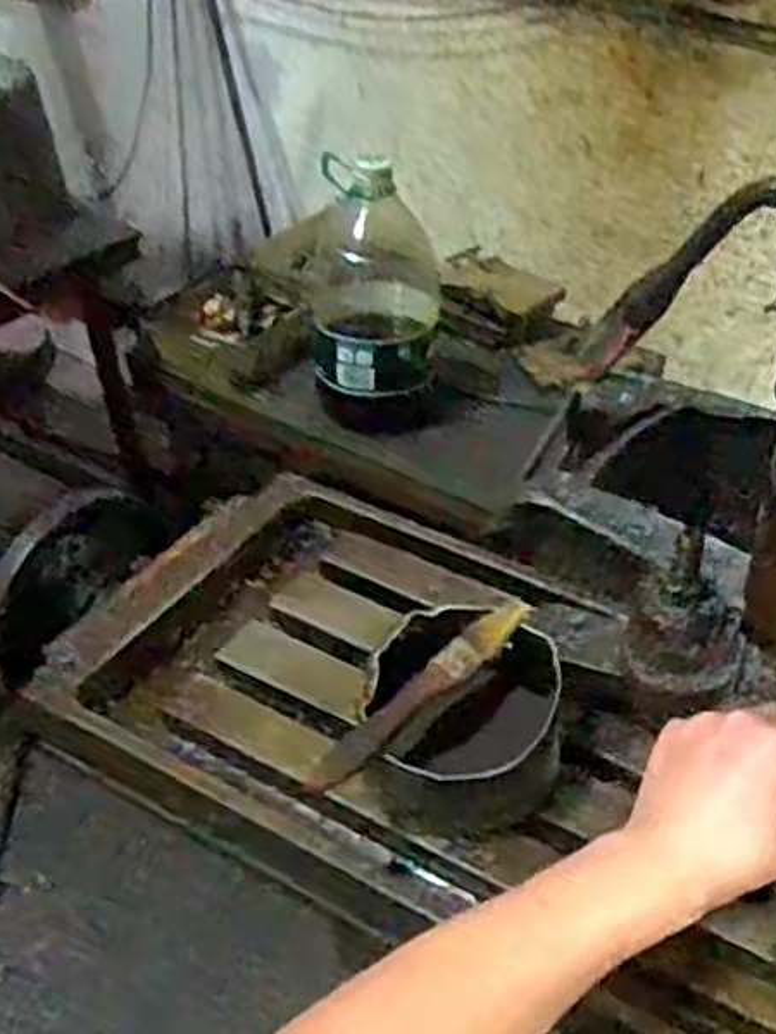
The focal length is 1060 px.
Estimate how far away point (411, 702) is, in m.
0.529
